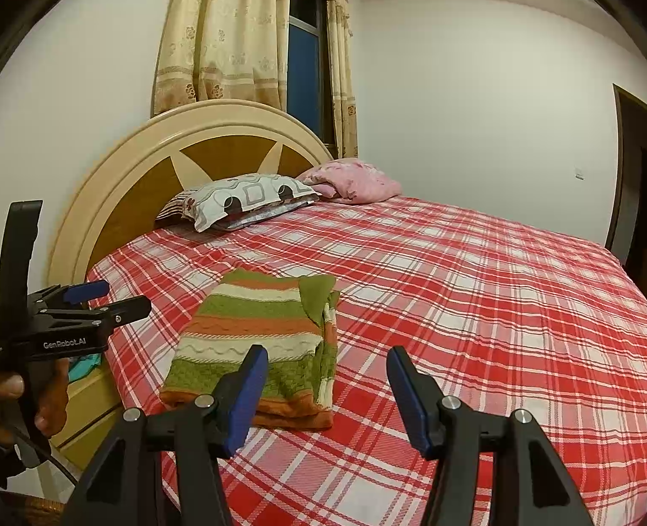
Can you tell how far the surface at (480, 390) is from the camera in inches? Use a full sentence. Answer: Looking through the camera, the surface at (480, 390) is about 10.2 in away.
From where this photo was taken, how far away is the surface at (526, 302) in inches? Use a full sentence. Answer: In this image, the depth of the surface at (526, 302) is roughly 16.8 in.
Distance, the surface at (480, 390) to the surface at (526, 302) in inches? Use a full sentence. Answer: A straight line from the surface at (480, 390) to the surface at (526, 302) would be 11.6 in long.
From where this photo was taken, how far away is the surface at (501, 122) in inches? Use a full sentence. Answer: The surface at (501, 122) has a depth from the camera of 58.7 in.
